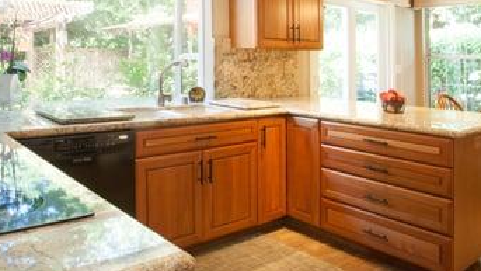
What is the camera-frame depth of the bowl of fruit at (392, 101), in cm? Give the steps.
Edges: (379, 99), (405, 99)
Physical span parallel to the image plane ≈ 17.3 cm
Span in pixels = 405 − 379 = 26 px
Focal length ≈ 440 px
Depth = focal length × physical span ÷ span in pixels = 440 × 17.3 ÷ 26 = 292.8 cm
